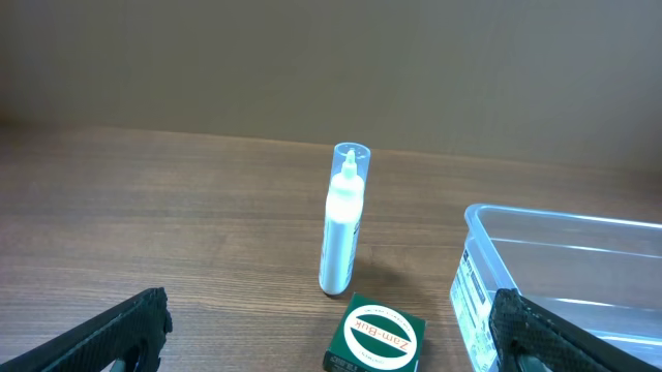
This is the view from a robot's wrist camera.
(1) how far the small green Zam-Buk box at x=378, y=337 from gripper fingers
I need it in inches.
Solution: 7.2
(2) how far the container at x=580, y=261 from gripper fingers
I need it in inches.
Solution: 12.6
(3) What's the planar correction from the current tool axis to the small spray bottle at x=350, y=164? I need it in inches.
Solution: right by 0.6 and down by 1.2
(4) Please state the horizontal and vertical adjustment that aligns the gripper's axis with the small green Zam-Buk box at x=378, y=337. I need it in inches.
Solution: right by 1.4 and down by 5.7
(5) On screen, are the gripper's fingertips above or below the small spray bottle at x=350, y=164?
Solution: below
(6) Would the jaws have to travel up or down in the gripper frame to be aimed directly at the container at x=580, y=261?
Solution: down
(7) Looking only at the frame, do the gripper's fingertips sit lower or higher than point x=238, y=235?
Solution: lower
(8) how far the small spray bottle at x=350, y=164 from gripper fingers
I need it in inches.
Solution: 7.2
